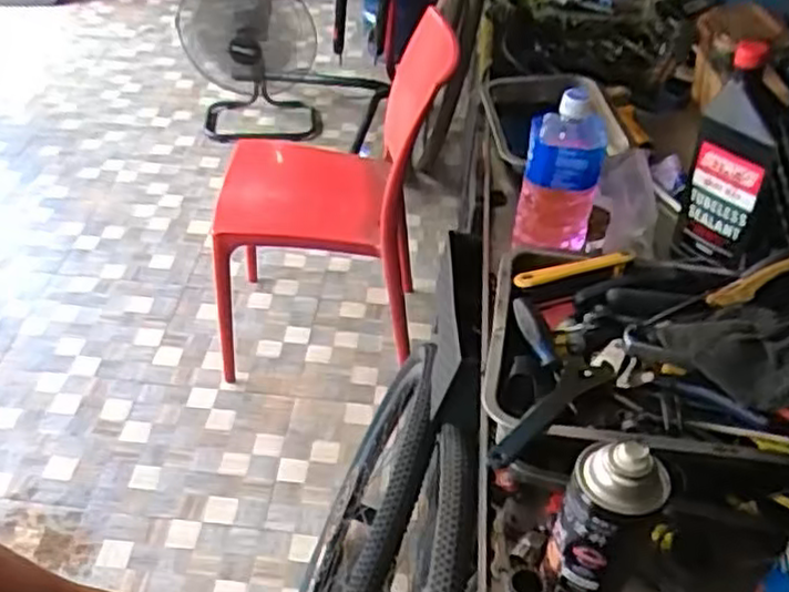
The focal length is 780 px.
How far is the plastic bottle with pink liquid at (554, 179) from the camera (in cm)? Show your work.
Edge pixels: (578, 86), (548, 250)
Real size ≈ 19.0 cm
Size in pixels = sqrt((578 - 548)^2 + (250 - 86)^2) = 167 px
Depth = focal length * real size / size in pixels = 780 * 19.0 / 167 = 88.7 cm
